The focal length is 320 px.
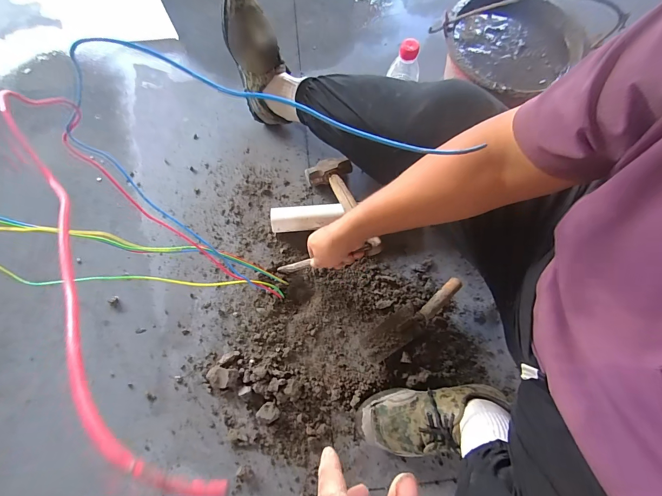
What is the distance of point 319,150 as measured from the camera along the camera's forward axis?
74.6 centimetres

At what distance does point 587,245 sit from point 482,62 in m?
0.565

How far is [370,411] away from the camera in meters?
0.533

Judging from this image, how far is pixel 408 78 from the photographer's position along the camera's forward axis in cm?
64.1

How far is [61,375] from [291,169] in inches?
23.96

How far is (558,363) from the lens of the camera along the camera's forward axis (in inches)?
10.77

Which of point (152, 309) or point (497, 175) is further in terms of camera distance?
point (152, 309)

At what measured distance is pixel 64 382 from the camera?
0.606m

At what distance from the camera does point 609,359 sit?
0.771ft

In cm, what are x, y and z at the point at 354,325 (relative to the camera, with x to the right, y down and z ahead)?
(4.7, 15.5, 63.2)

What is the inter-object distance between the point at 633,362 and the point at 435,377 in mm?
415

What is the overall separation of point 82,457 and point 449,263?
781 mm

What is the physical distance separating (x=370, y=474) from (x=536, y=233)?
497 millimetres

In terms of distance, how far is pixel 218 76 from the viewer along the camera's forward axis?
32.55 inches

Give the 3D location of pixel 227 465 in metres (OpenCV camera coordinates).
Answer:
(-0.183, 0.387, 0.565)

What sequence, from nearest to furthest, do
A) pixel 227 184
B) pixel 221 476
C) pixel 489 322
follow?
pixel 221 476 < pixel 489 322 < pixel 227 184

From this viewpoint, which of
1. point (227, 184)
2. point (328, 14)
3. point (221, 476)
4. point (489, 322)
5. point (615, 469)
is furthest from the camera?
point (328, 14)

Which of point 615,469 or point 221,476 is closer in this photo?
point 615,469

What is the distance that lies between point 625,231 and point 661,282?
0.038m

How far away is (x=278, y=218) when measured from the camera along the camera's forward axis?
2.100 ft

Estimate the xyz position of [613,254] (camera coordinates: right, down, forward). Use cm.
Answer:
(20.4, 0.4, 23.0)

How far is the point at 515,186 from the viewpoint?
1.091 feet

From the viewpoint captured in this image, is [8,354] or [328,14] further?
[328,14]
